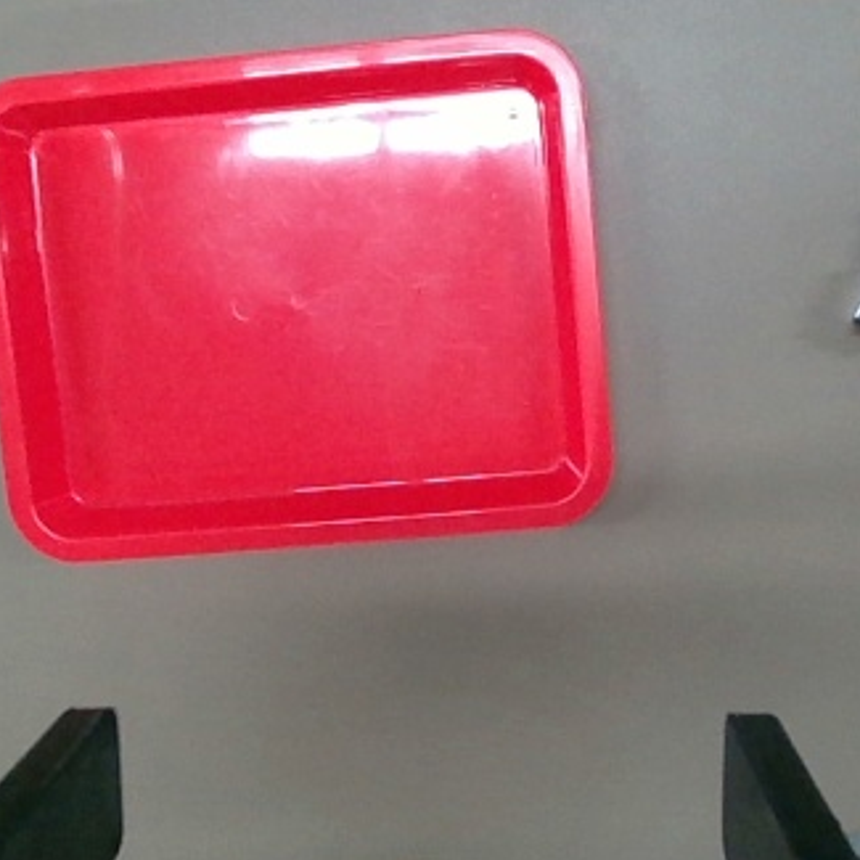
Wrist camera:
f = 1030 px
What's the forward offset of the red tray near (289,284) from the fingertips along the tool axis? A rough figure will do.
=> ~42 centimeters
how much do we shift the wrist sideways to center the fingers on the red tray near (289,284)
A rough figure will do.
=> left: 10 centimeters
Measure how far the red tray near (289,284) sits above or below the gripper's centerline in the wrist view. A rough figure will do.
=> up: 6 centimeters
